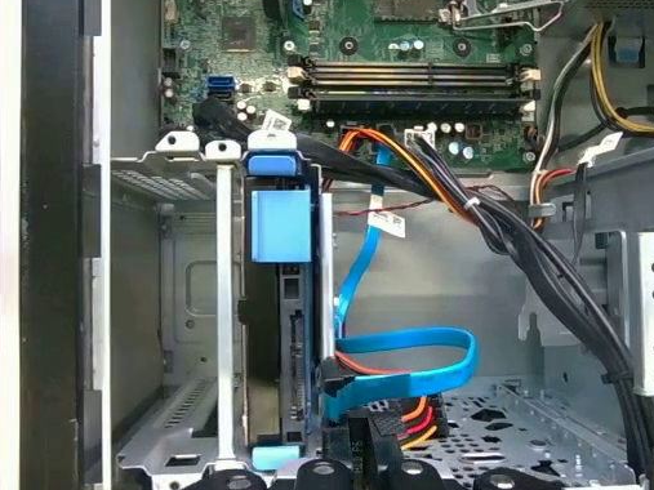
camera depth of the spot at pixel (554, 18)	32 cm.
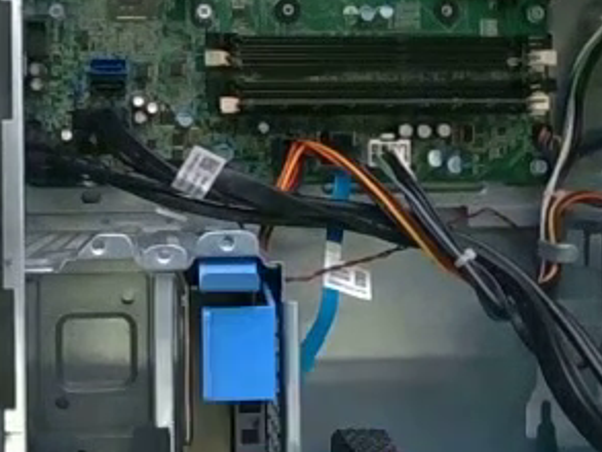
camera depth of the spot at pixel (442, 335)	41 cm.
